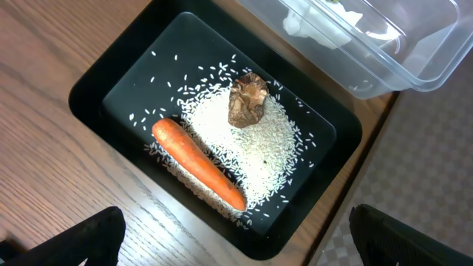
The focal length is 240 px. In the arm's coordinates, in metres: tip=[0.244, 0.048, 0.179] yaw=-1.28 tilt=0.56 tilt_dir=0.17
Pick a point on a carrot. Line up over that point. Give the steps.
Carrot: pixel (171, 136)
Where the gripper would land: (225, 179)
Error right in the image ≈ -0.056 m
Error up in the image ≈ 0.046 m
Image right, in the arm's axes = (cos(yaw), sin(yaw)) = (cos(-1.28), sin(-1.28)) = (0.287, -0.958)
Image up, in the arm's axes = (-sin(yaw), cos(yaw)) = (0.958, 0.287)
Move = error right × image right + error up × image up = -0.056 × (0.287, -0.958) + 0.046 × (0.958, 0.287) = (0.028, 0.067) m
New position = tip + move = (0.244, 0.048) + (0.028, 0.067) = (0.272, 0.115) m
Distance to move = √(0.028² + 0.067²) = 0.073 m
Lined up to begin with (within 0.02 m)? 0.073 ≥ 0.02, so no
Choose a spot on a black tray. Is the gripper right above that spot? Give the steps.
Black tray: pixel (182, 28)
Where the gripper would land: (225, 179)
Error right in the image ≈ -0.054 m
Error up in the image ≈ 0.182 m
Image right, in the arm's axes = (cos(yaw), sin(yaw)) = (cos(-1.28), sin(-1.28)) = (0.287, -0.958)
Image up, in the arm's axes = (-sin(yaw), cos(yaw)) = (0.958, 0.287)
Move = error right × image right + error up × image up = -0.054 × (0.287, -0.958) + 0.182 × (0.958, 0.287) = (0.159, 0.104) m
New position = tip + move = (0.244, 0.048) + (0.159, 0.104) = (0.403, 0.152) m
Distance to move = √(0.159² + 0.104²) = 0.190 m
Lined up (within 0.02 m)? 0.190 ≥ 0.02, so no
